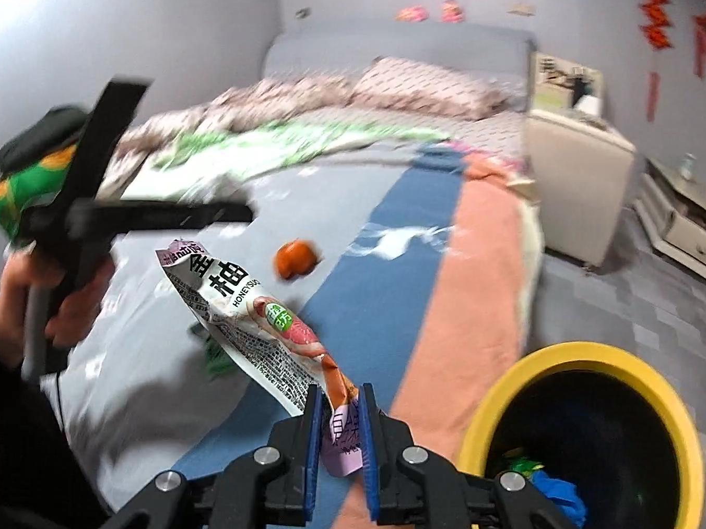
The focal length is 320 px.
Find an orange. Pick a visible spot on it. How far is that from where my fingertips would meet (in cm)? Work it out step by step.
Where the fingertips would meet: pixel (342, 400), depth ≈ 12.9 cm
Orange: pixel (295, 257), depth ≈ 39.7 cm
Ahead = object depth - fingertip depth = 39.7 - 12.9 = 26.8 cm
Right of the fingertips ≈ -5.7 cm
Down from the fingertips ≈ -10.5 cm
Total distance = √(ahead² + right² + down²) = √(26.8² + (-5.7)² + (-10.5)²) = 29.3 cm
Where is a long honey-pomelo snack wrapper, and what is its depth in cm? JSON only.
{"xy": [244, 313], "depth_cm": 13.3}
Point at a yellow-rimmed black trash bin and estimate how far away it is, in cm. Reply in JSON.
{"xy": [593, 359], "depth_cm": 23.4}
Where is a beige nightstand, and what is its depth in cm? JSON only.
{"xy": [578, 181], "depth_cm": 89.1}
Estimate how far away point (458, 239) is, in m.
0.413
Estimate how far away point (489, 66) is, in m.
1.306
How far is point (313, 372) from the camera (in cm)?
12.9
